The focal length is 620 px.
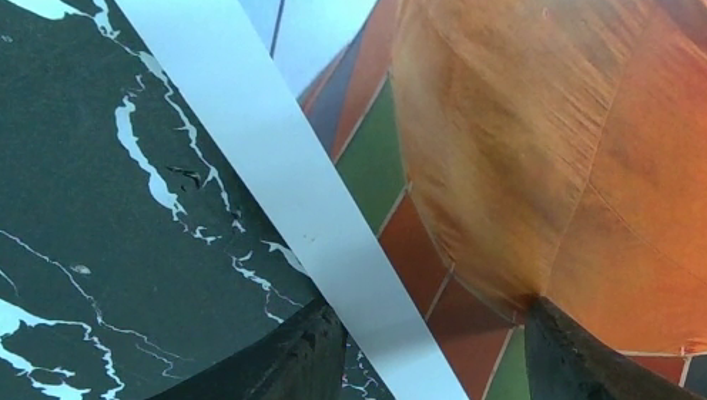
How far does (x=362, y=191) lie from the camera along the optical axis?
0.126m

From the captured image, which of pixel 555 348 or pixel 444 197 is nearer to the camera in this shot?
pixel 555 348

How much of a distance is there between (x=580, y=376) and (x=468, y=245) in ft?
0.164

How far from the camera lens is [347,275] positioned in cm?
13.9

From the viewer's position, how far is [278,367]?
0.097 m

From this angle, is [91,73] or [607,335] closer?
[91,73]

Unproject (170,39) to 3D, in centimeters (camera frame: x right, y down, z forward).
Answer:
(-3.0, -2.7, 10.9)

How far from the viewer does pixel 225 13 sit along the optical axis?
10.7 centimetres

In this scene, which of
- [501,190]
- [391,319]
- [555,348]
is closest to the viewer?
[555,348]

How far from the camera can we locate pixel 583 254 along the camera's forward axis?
0.135 m

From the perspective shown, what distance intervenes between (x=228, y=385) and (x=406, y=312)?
0.063m

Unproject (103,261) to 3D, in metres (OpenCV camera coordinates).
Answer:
(-0.053, 0.013, 0.140)

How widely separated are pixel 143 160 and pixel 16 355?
0.222 feet

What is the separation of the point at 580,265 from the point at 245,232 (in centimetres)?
7.6

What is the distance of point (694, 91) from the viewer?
11.1 centimetres

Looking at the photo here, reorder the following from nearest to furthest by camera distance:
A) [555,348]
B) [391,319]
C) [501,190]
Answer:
[555,348] < [501,190] < [391,319]

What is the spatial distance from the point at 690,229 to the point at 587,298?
29 millimetres

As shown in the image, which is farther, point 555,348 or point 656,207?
point 656,207

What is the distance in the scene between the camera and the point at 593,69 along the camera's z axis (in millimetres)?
109

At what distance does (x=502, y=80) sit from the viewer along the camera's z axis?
0.111m

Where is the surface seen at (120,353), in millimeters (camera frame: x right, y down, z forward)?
(-56, 38, 158)

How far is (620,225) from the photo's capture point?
13.0 cm

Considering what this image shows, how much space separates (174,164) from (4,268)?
47 millimetres
